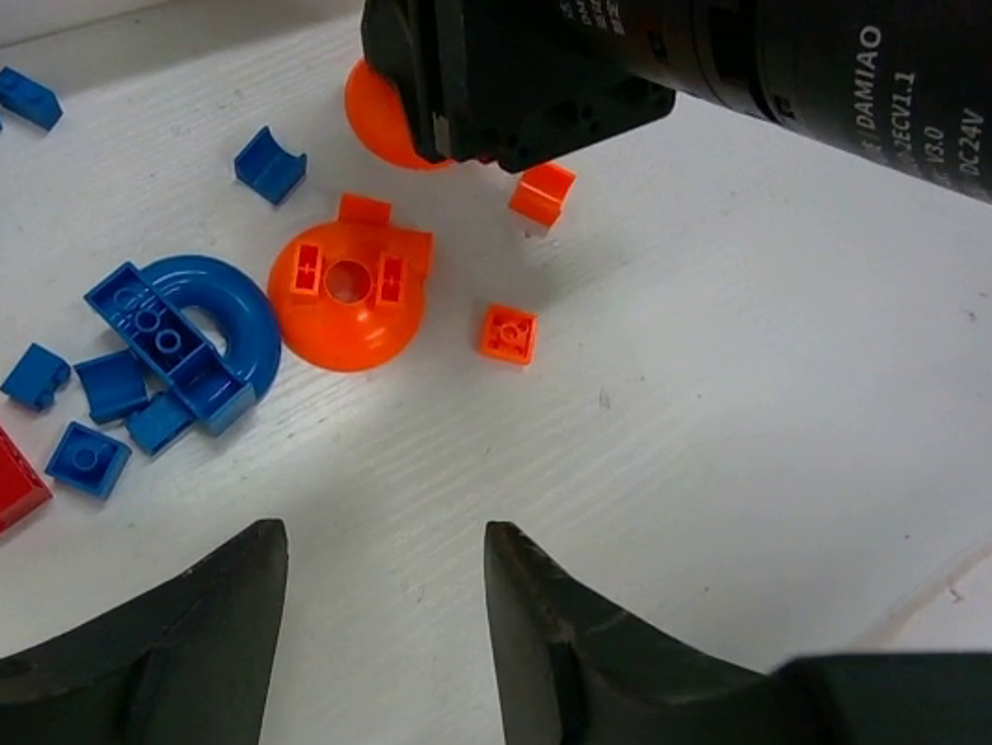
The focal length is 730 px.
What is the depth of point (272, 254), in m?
0.222
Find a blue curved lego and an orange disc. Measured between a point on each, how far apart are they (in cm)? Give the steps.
Blue curved lego: at (192, 280), depth: about 20.2 cm
Orange disc: at (375, 112), depth: about 21.7 cm
Offset in the image plane: about 7.3 cm
Depth offset = 21.7 - 20.2 = 1.5 cm
Straight-line distance = sqrt(offset in the image plane^2 + depth offset^2) = sqrt(7.3^2 + 1.5^2) = 7.5 cm
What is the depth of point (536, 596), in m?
0.100
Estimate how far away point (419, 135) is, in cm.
17.5
